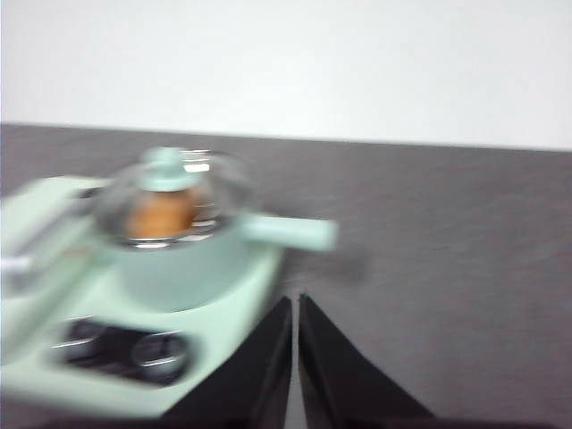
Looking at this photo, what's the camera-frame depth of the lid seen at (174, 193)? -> 400 millimeters.
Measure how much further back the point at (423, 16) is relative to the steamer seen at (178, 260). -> 271 millimeters.
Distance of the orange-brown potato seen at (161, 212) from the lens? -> 398 millimeters.
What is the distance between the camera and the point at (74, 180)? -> 542 millimeters.
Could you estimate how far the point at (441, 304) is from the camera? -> 458 millimeters.
